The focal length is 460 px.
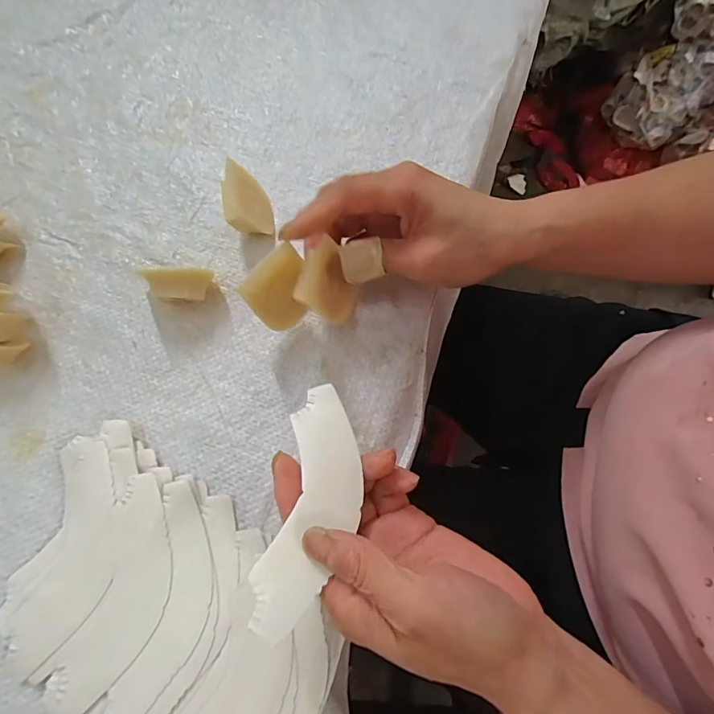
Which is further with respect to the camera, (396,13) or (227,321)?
(396,13)

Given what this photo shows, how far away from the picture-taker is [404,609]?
0.178 metres

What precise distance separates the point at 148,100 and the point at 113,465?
0.895 feet

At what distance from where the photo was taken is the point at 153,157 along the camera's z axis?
334 mm

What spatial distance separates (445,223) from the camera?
235 millimetres

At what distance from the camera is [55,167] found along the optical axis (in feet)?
1.086

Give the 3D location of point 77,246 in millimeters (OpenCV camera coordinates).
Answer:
(-189, -75, 313)

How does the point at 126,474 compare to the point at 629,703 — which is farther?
the point at 126,474

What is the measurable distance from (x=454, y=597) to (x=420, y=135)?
302 millimetres

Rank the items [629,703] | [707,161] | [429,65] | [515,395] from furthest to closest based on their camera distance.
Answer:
[515,395], [429,65], [707,161], [629,703]

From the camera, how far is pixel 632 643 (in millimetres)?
267

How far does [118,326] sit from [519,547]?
1.238 ft

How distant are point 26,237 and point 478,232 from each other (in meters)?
0.298

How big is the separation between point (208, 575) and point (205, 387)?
0.106 meters

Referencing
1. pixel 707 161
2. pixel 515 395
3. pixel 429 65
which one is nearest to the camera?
pixel 707 161

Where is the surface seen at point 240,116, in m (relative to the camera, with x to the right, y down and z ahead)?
(-0.087, -0.179, 0.345)

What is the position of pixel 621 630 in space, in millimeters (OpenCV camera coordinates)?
(155, 161, 272)

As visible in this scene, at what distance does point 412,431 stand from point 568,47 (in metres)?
1.073

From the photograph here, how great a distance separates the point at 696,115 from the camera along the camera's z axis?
3.294ft

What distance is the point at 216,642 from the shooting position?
235 mm

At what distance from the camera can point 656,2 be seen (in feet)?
3.195

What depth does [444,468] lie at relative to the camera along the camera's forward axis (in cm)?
45.8

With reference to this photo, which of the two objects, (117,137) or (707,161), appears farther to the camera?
(117,137)
